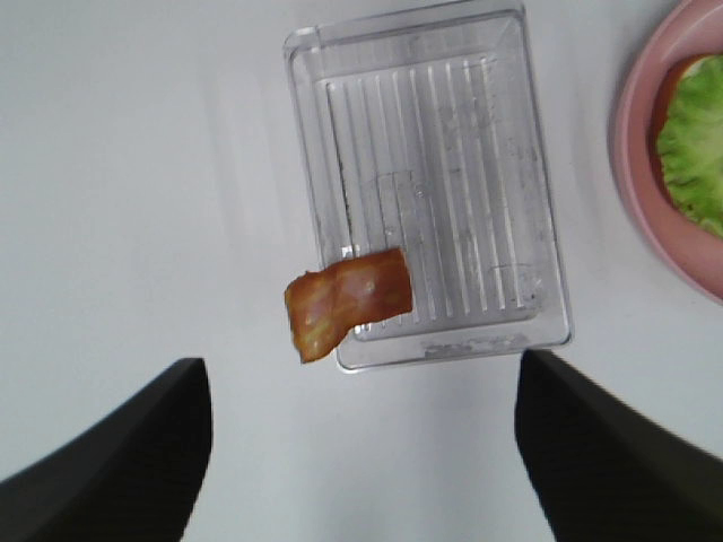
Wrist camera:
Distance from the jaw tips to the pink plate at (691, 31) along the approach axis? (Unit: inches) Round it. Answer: 10
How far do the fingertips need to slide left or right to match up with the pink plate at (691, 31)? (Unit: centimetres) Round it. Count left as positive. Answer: -20
